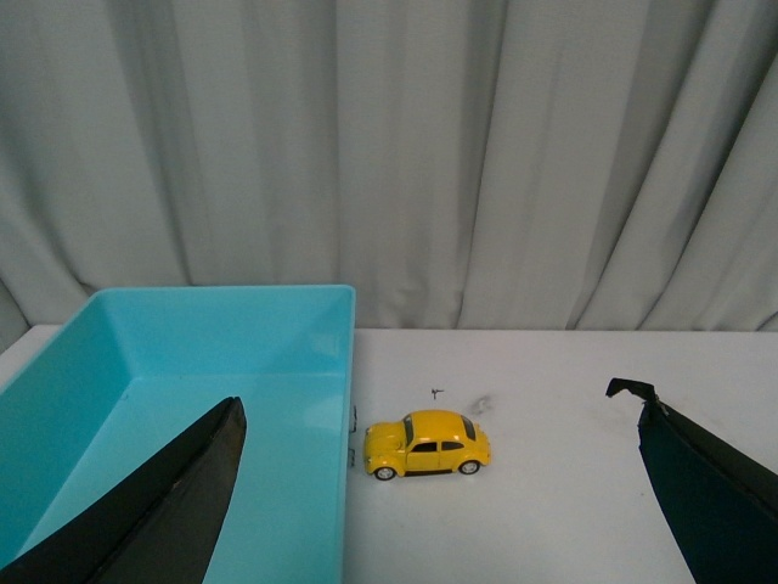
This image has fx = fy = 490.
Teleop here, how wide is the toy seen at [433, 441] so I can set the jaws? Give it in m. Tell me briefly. Something like 0.050 metres.
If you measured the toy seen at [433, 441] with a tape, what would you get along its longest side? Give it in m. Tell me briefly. close to 0.101 metres
